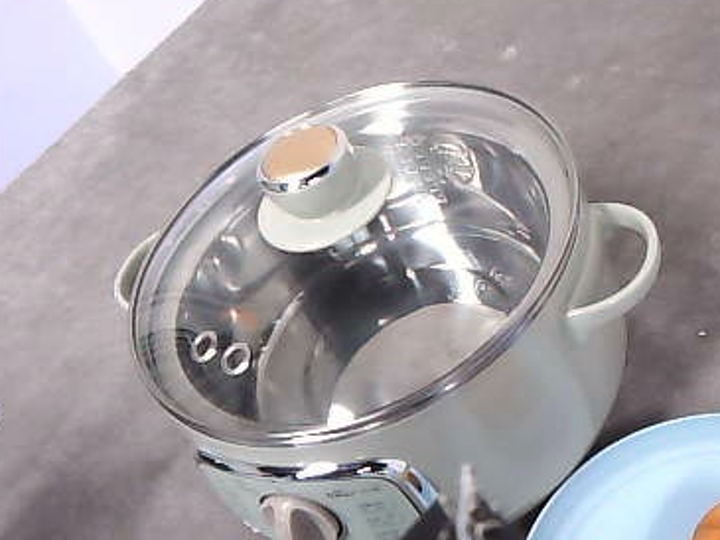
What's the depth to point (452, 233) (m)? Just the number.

0.547

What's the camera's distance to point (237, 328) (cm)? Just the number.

52.3

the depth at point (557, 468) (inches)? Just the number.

17.0

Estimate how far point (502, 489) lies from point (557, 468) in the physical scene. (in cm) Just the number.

3.5

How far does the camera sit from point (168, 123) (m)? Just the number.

0.895

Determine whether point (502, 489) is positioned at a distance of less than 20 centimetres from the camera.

No

